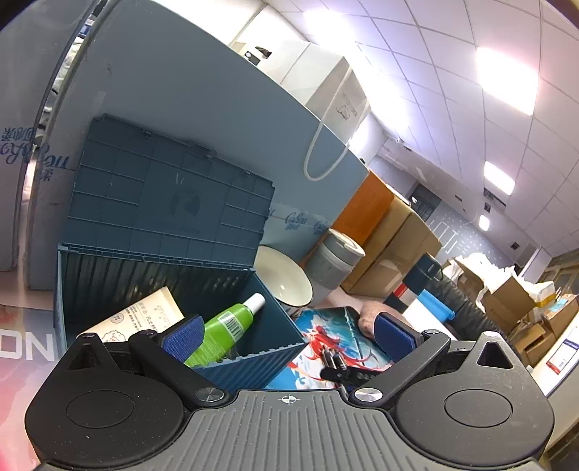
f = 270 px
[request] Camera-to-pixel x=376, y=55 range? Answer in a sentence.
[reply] The range from the camera to pixel x=376, y=55 is 270.3 centimeters.
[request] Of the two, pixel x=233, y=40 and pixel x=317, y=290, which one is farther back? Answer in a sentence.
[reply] Out of pixel x=233, y=40 and pixel x=317, y=290, the one further from the camera is pixel x=233, y=40.
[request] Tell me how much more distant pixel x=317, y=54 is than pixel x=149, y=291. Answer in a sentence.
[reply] The camera's distance to pixel x=317, y=54 is greater than its distance to pixel x=149, y=291 by 5.1 centimeters.
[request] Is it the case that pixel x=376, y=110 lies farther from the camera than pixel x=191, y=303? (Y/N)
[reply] Y
